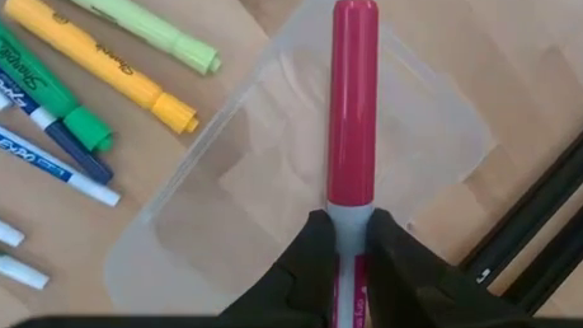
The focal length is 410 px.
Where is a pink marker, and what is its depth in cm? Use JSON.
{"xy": [355, 56], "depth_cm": 9.1}
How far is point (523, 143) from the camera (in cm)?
32.8
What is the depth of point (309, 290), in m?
0.065
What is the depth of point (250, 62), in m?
0.280
